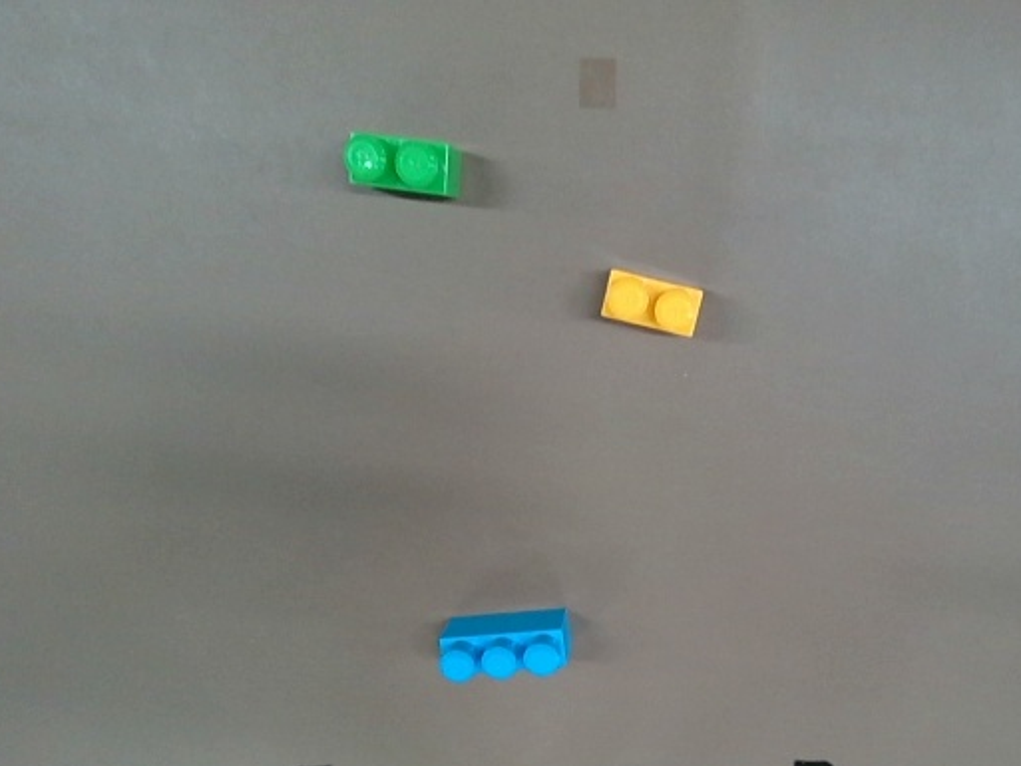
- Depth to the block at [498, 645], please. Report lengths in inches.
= 22.9
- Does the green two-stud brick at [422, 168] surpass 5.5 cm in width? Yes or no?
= No
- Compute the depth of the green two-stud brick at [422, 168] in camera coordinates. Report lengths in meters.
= 0.471
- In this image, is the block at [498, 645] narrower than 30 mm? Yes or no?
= No
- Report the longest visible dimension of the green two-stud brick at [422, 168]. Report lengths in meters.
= 0.070
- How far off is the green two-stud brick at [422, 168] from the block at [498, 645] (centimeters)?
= 33.5
